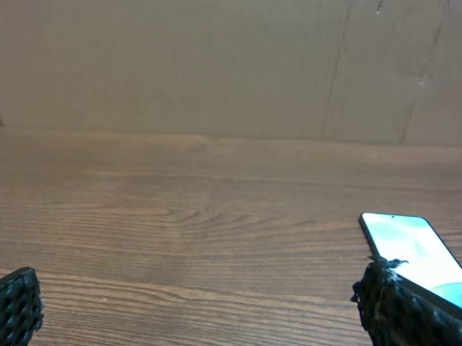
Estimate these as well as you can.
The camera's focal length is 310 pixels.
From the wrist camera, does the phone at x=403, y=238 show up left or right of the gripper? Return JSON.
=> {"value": "right"}
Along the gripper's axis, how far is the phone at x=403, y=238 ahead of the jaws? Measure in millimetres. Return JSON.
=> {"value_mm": 208}
